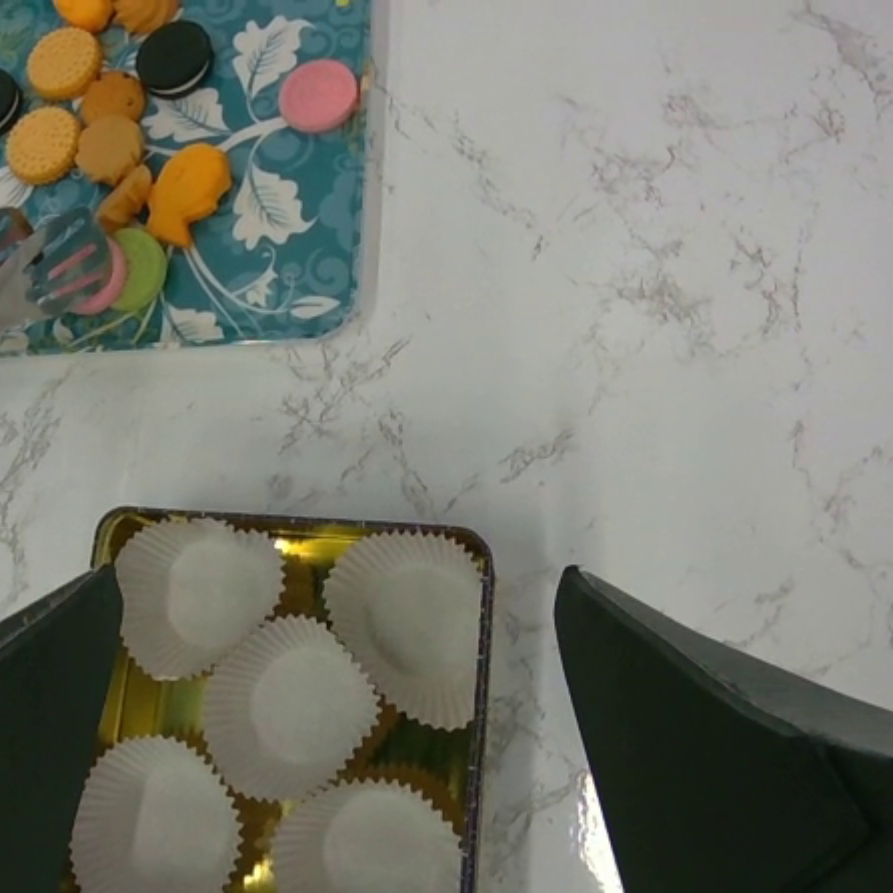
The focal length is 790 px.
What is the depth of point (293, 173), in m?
0.423
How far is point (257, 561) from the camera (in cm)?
34.4
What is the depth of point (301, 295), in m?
0.404
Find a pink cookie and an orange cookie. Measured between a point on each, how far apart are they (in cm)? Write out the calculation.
Pink cookie: at (321, 91), depth ≈ 42.5 cm
Orange cookie: at (47, 135), depth ≈ 45.3 cm
Gap across the image ≈ 16.1 cm
Depth gap = 45.3 - 42.5 = 2.8 cm
Total distance = sqrt(gap across the image^2 + depth gap^2) = sqrt(16.1^2 + 2.8^2) = 16.3 cm
